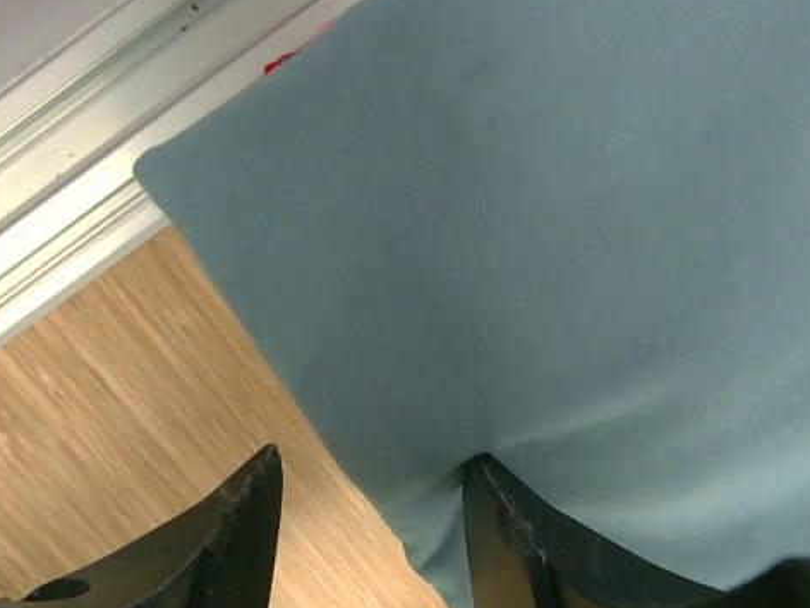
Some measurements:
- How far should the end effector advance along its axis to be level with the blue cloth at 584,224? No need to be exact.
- 42 millimetres
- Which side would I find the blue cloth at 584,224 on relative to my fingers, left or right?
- right
